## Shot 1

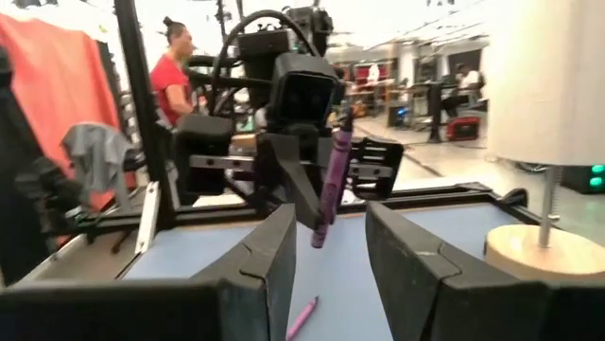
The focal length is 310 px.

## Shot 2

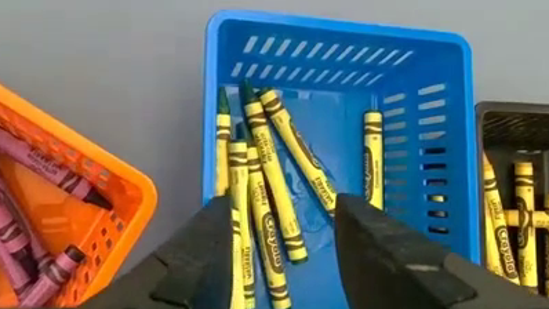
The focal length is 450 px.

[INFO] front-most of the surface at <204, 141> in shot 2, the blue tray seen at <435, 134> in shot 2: The surface at <204, 141> in shot 2.
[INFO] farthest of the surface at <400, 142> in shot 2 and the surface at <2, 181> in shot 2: The surface at <400, 142> in shot 2.
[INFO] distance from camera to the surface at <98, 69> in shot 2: 202mm.
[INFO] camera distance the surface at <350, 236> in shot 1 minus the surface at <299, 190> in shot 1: 376mm.
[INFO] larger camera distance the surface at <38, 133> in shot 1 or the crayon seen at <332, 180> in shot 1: The surface at <38, 133> in shot 1.
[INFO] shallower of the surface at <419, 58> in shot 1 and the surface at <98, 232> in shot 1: The surface at <98, 232> in shot 1.
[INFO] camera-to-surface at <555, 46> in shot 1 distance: 324mm.
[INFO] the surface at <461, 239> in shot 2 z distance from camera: 192mm.
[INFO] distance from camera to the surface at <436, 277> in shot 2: 68mm.
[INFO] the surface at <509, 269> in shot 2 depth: 250mm.
